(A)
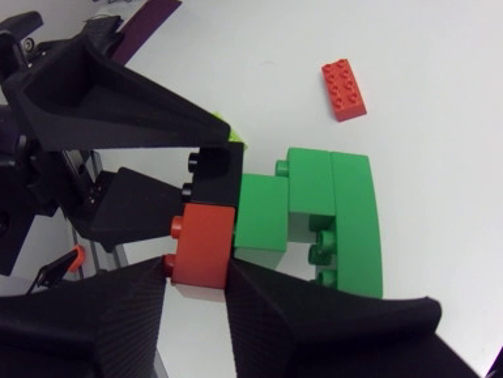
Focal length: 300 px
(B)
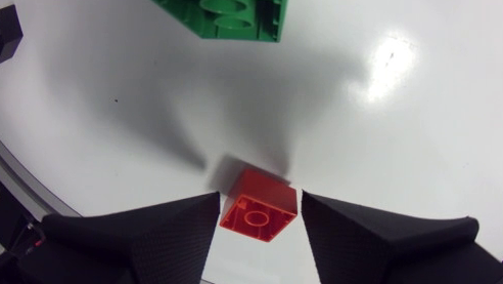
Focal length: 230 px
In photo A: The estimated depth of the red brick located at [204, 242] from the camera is 10.5 centimeters.
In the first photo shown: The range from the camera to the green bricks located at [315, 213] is 11.1 centimeters.
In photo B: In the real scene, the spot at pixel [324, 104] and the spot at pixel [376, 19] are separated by 4.6 centimeters, point to point.
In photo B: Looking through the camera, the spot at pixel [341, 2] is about 7.6 centimeters away.
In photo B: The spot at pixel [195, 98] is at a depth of 10.7 centimeters.
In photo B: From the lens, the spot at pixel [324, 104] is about 10.2 centimeters away.
